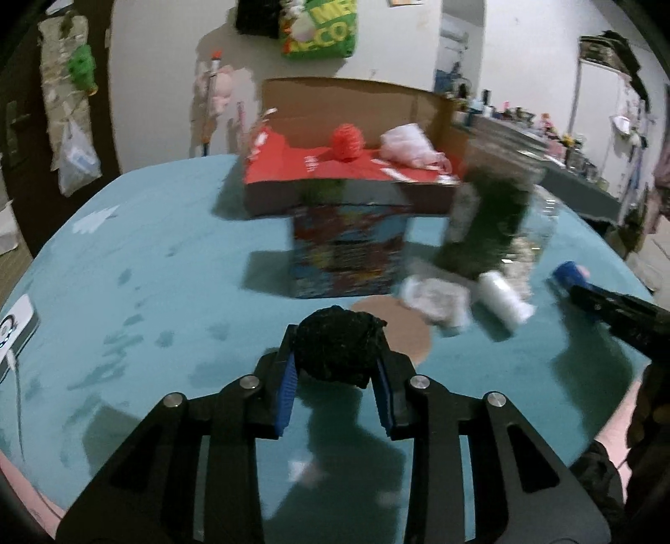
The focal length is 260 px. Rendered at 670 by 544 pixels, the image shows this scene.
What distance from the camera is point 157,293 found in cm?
15.9

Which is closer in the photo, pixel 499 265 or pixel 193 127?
pixel 499 265

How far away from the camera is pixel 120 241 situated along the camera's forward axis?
0.673ft

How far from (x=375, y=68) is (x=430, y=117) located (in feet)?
2.81

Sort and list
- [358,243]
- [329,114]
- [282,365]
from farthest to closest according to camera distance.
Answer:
[329,114], [358,243], [282,365]

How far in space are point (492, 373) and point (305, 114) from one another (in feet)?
1.51

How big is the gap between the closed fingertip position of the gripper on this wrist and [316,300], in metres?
0.04

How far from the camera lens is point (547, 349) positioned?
138mm

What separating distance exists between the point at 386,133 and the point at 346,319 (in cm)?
40.0

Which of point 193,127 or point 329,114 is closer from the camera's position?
point 329,114

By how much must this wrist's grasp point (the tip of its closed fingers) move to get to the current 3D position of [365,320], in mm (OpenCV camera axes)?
(14, -13, -25)

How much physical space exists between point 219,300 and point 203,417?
107mm

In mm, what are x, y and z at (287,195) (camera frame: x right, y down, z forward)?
(-42, -67, 231)

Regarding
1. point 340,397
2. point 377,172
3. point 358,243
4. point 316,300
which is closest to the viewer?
point 340,397

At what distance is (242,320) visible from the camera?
15.1 centimetres

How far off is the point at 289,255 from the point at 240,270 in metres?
0.04

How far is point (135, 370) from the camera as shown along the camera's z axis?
0.11 metres

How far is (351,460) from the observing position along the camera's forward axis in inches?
3.64

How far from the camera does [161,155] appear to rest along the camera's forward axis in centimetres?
107.7

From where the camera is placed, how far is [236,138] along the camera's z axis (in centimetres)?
111.2

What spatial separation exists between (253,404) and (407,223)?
119 millimetres

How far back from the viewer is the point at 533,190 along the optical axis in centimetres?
12.7

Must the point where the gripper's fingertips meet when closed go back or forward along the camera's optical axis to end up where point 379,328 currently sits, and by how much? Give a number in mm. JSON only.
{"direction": "back", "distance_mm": 25}

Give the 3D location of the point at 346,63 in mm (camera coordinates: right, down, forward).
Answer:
(67, -962, 944)

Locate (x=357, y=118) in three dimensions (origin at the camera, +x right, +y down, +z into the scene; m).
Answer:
(0.046, -0.275, 0.420)

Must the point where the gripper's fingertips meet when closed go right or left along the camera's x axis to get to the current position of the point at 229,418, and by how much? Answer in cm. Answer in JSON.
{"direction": "left", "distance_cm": 2.9}

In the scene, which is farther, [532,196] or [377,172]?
[377,172]
